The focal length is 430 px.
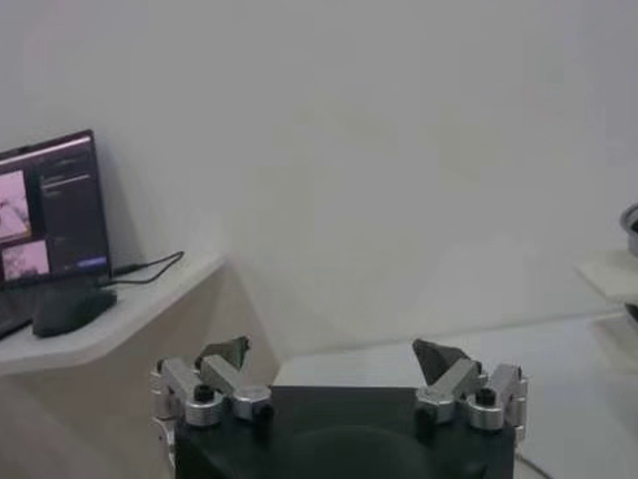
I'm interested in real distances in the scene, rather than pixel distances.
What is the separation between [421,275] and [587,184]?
277 millimetres

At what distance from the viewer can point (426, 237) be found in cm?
68.2

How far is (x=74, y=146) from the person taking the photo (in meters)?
0.73

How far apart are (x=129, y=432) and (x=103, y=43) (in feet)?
2.41

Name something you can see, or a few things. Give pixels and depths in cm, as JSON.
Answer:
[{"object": "laptop", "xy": [17, 215], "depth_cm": 75.6}]

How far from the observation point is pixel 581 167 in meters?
0.62

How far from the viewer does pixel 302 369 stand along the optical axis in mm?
714

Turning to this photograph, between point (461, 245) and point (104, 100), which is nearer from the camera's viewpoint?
point (461, 245)

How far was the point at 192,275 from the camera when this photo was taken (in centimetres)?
63.0

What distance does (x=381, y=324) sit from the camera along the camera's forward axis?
0.72m

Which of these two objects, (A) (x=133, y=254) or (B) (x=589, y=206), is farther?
(A) (x=133, y=254)

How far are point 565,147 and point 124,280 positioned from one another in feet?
2.29

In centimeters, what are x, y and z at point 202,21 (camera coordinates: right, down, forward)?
(-18.6, -34.5, 67.5)

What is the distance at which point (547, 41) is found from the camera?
60.0 centimetres

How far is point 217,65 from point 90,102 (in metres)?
0.24

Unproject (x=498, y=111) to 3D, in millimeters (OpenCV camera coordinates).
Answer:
(264, -188, 629)

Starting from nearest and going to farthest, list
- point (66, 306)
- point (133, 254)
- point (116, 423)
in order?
point (66, 306) < point (133, 254) < point (116, 423)

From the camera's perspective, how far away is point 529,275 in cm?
66.6
